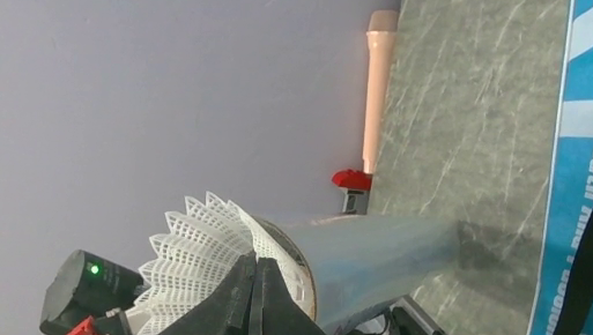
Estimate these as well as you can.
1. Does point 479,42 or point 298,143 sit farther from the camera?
point 298,143
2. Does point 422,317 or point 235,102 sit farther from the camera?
point 235,102
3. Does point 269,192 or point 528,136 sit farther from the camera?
point 269,192
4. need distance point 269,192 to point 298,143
87 millimetres
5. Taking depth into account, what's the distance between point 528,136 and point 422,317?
251 millimetres
